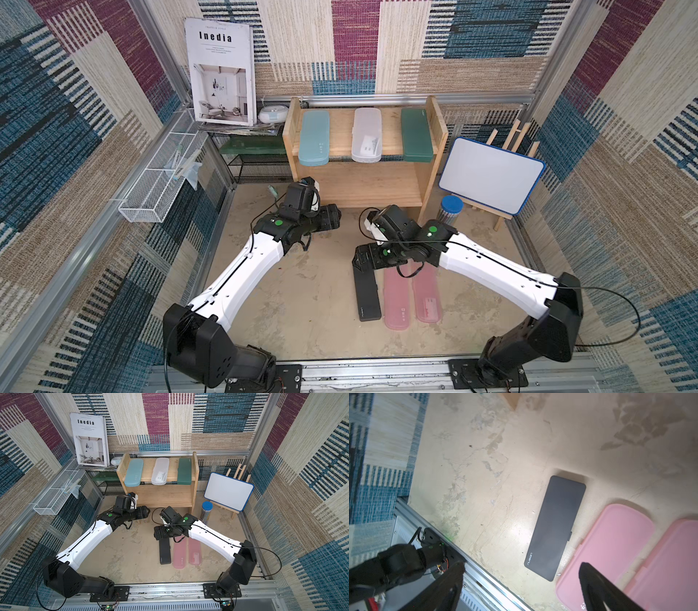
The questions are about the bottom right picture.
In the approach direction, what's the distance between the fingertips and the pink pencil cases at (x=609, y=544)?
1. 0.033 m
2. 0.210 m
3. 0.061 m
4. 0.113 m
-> 4
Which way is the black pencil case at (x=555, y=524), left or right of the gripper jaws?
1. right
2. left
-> 1
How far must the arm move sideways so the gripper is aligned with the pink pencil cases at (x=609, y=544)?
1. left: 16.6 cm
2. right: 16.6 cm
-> 2
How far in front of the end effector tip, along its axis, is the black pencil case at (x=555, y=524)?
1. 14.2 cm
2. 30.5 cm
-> 1
